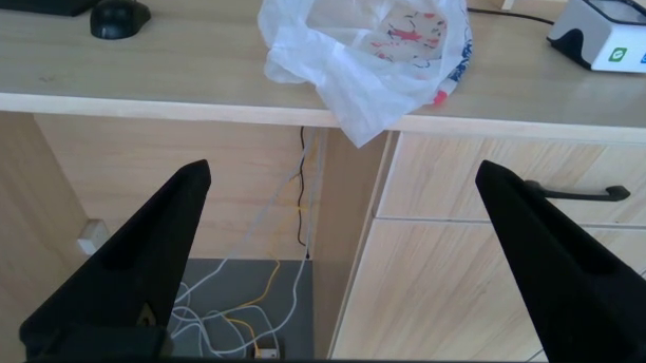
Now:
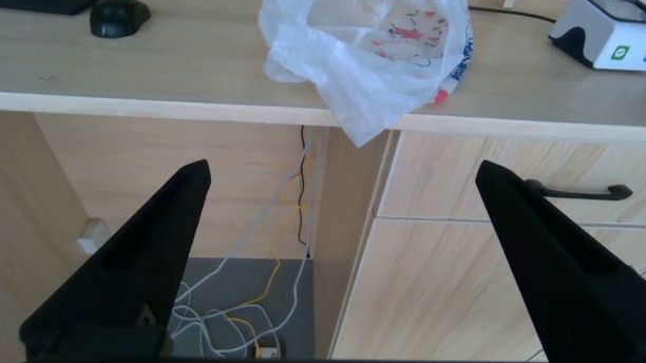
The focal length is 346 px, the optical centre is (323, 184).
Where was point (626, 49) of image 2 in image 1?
[624, 50]
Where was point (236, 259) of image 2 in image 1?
[236, 259]
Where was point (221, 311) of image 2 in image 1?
[220, 312]
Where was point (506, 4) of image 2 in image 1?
[504, 6]
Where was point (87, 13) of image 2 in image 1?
[87, 14]
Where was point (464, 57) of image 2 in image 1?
[463, 59]
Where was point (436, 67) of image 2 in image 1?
[435, 68]
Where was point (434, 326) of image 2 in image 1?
[433, 327]
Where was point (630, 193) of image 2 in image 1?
[628, 194]
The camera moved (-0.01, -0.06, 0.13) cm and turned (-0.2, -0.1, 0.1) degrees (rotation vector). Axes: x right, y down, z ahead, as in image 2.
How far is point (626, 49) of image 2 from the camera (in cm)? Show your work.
In image 1: (624, 50)
Lens distortion: small
With the camera's turn undone = (624, 50) rotated by (0.2, 0.1, -0.1) degrees = (625, 48)
Shift in x = 625 − 626 = -1 px, too small to triangulate
Estimated depth ≈ 40.8 cm
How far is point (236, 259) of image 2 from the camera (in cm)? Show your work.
In image 1: (236, 259)
Lens distortion: small
With the camera's turn undone = (236, 259) rotated by (0.2, 0.1, -0.1) degrees = (237, 258)
Shift in x = 237 − 236 = 1 px, too small to triangulate
Estimated depth ≈ 114.8 cm
